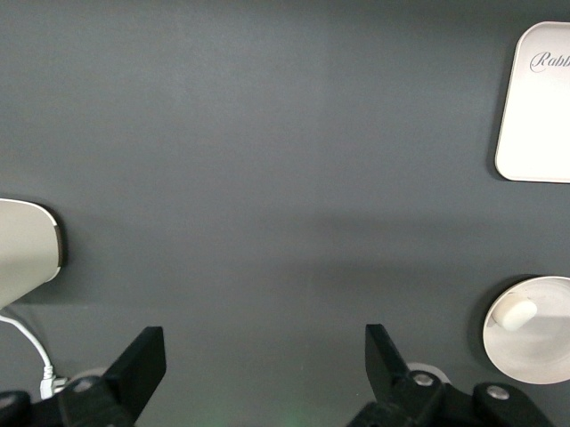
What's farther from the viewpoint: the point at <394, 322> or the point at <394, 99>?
point at <394, 322>
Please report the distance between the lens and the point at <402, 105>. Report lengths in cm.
50.8
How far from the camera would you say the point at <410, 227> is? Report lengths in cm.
55.5
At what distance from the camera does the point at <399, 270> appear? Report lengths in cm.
57.4
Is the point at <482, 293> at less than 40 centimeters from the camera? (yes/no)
no
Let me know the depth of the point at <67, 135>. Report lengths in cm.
51.8
